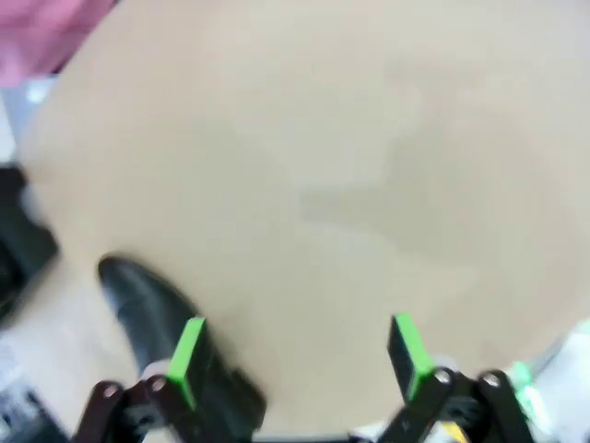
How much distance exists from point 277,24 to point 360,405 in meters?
0.411

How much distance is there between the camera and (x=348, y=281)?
0.313m

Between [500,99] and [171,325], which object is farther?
[171,325]

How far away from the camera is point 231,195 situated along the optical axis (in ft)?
1.047

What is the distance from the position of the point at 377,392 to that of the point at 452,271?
0.162 metres

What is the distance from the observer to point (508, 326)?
0.935ft

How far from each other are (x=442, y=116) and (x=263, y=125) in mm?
160

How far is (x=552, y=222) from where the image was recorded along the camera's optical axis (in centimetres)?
25.2

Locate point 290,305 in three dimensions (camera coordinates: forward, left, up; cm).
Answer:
(33.3, 0.6, -8.3)

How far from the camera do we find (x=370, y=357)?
32.7 cm

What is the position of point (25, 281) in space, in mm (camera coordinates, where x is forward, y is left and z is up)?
(361, 389, -83)

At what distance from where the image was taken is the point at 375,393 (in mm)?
337

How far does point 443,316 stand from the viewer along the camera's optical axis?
299mm

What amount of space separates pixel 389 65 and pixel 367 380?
317 mm

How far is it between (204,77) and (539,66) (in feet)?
1.046

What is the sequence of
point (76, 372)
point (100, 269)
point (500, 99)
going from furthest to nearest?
point (76, 372)
point (100, 269)
point (500, 99)

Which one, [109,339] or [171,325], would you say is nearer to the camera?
[171,325]

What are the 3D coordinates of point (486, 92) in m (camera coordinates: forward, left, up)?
(0.242, -0.164, 0.114)

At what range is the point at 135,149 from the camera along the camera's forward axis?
333mm

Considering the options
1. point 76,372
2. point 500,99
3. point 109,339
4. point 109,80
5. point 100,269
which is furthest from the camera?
point 76,372

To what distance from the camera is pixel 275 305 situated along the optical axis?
33.7 cm

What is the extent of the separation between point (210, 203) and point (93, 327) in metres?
0.296

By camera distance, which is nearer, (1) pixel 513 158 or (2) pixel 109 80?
(1) pixel 513 158
